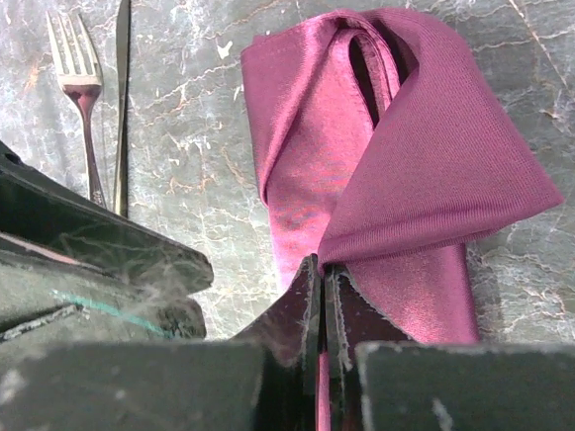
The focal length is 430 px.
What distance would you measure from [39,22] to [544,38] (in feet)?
1.186

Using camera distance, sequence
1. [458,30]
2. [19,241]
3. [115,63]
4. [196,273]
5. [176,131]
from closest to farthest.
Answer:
[19,241] < [458,30] < [196,273] < [176,131] < [115,63]

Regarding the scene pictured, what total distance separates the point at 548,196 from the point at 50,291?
0.144 meters

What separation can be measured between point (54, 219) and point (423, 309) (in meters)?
0.136

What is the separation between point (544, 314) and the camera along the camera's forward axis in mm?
144

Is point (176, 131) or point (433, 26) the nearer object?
point (433, 26)

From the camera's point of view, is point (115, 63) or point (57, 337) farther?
point (115, 63)

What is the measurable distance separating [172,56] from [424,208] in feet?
0.610

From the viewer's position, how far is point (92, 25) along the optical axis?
0.983ft

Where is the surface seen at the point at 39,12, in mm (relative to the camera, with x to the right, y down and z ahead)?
(-188, -155, 345)

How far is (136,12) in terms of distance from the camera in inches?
10.47

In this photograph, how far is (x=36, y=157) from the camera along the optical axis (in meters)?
0.399

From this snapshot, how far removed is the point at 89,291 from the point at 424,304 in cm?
11.3

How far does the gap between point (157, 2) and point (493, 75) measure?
0.196m

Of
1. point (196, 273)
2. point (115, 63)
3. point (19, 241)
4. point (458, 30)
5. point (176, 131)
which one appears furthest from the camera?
point (115, 63)

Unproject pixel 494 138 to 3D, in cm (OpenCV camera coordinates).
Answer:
(6.0, -2.2, 11.9)

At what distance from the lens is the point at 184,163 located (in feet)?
0.859

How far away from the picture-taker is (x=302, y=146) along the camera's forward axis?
0.186 meters

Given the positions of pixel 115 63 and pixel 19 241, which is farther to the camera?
pixel 115 63

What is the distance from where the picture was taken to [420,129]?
12.8 cm

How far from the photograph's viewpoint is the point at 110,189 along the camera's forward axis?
1.050 feet

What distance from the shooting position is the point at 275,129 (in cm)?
18.8

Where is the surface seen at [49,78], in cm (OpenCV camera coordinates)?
(-18.5, -10.7, 35.4)
